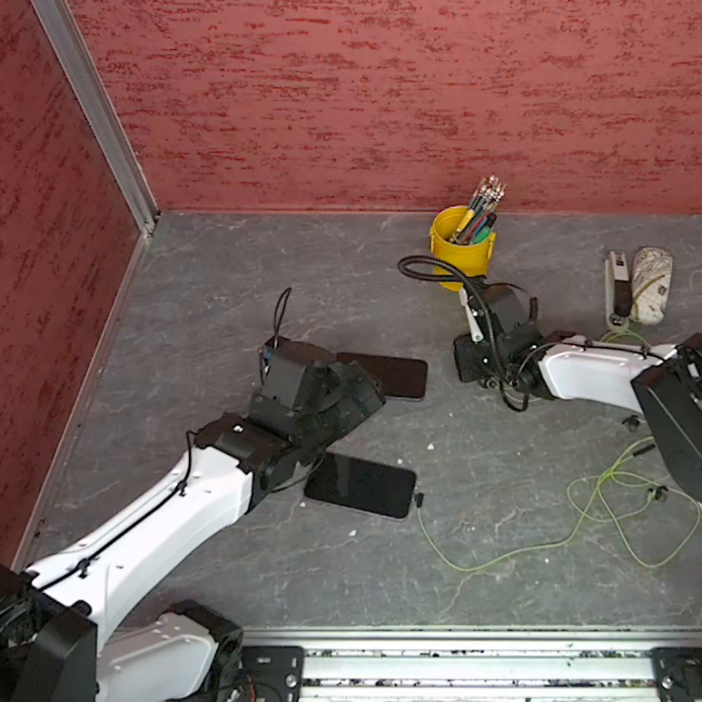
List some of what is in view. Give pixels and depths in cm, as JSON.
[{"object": "pens and pencils bunch", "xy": [477, 223], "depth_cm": 105.1}]
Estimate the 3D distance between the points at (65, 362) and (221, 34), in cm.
55.6
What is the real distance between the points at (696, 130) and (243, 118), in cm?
76.8
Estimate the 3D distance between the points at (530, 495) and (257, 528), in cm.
37.1
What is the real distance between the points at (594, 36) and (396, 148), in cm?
37.3
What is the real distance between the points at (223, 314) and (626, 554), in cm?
71.2
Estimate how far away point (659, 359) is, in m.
0.606
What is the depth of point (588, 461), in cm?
93.2
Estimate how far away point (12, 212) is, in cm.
87.8
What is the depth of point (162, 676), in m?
0.577
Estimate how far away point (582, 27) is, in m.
0.974
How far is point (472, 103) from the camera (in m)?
1.068
